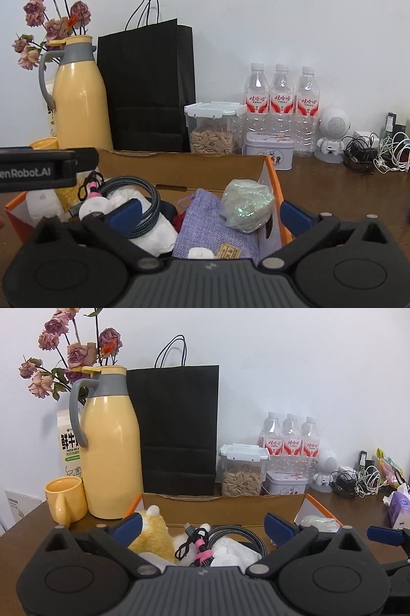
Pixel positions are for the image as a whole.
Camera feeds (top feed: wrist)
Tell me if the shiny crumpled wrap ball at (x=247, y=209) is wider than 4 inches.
no

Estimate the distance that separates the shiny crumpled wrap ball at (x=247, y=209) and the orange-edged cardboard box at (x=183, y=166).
around 6.6 inches

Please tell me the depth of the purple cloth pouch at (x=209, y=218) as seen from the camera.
around 9.1 inches

